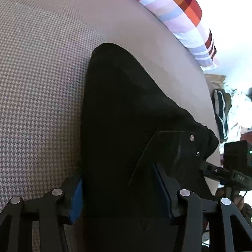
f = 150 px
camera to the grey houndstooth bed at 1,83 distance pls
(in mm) 79
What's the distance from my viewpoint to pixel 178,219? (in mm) 62
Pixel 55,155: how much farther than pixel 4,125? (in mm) 26
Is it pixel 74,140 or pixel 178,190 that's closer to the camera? pixel 178,190
